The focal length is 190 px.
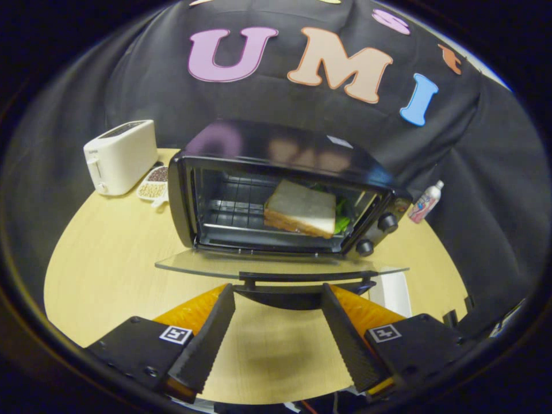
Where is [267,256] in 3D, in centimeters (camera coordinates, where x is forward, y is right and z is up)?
(29.8, -1.5, -9.3)

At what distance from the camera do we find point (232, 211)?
0.33 metres

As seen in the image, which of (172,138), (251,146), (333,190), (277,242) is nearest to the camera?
(251,146)

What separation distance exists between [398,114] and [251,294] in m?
0.83

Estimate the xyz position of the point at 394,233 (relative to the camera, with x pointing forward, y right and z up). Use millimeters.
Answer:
(454, 337, -84)

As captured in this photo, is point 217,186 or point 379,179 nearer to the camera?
point 379,179

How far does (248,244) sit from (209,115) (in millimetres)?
550

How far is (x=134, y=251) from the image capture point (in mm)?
260

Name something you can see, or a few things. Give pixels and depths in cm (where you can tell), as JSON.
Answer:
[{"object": "small bottle", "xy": [425, 202], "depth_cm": 48.7}, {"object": "white pop-up toaster", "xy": [120, 156]}, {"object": "sandwich", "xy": [301, 207], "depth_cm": 28.9}, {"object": "handle", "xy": [307, 277]}, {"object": "round wooden table", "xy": [105, 259]}, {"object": "white plate", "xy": [394, 294], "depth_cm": 24.6}]

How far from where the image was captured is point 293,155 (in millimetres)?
227

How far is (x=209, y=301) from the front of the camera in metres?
0.11

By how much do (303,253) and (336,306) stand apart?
0.21 meters

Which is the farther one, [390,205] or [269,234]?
[269,234]

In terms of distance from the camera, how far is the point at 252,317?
8.83 inches

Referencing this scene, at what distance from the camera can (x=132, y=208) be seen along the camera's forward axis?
337 millimetres

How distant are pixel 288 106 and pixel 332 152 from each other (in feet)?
1.36

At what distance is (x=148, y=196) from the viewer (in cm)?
35.7

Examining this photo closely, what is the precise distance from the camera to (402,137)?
619 millimetres
